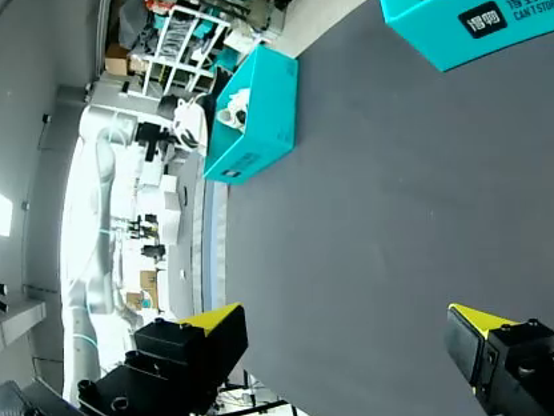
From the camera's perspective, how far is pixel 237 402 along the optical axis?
6.899ft

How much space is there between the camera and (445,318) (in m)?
0.305

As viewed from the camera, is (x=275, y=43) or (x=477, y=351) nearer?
(x=477, y=351)

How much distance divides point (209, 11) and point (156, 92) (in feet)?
7.413

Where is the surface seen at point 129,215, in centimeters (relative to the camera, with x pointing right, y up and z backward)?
(-235.2, -11.2, -398.7)

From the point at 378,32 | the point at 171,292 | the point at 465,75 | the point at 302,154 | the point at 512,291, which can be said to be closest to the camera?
the point at 512,291

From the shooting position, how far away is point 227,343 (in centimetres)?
9.5

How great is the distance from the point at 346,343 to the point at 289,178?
0.409 meters

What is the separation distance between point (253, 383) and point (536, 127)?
2212 mm

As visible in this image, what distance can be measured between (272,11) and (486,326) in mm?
3862

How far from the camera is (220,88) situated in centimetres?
171.4

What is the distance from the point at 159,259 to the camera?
4.254 metres

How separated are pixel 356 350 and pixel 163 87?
5.344m

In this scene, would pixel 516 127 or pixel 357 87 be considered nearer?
pixel 516 127

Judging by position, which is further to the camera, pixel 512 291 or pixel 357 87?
pixel 357 87

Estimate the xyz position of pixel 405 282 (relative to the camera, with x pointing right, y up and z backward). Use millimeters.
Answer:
(186, -112, -372)

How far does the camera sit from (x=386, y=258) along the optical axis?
40.8cm

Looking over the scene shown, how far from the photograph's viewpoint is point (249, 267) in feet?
2.808

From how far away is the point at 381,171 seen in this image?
17.24 inches

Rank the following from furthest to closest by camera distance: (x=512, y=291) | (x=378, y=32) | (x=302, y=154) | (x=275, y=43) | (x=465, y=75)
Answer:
(x=275, y=43) > (x=302, y=154) > (x=378, y=32) > (x=465, y=75) > (x=512, y=291)

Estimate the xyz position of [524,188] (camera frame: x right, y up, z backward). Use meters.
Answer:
(0.282, 0.023, -0.230)

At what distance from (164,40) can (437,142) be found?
13.239ft

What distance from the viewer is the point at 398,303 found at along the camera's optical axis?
376 mm
